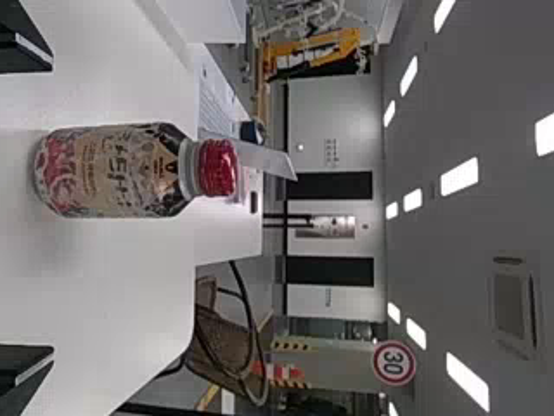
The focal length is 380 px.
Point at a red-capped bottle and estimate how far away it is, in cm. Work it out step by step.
Position in the image: (130, 170)
Edges: (35, 170), (238, 170)
Apparent span = 238 - 35 = 203 px
Actual span ≈ 13.4 cm
Depth = focal length × actual span / apparent span = 380 × 13.4 / 203 = 25.1 cm
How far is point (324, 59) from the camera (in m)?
5.942
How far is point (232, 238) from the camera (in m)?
1.298
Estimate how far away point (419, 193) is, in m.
6.131
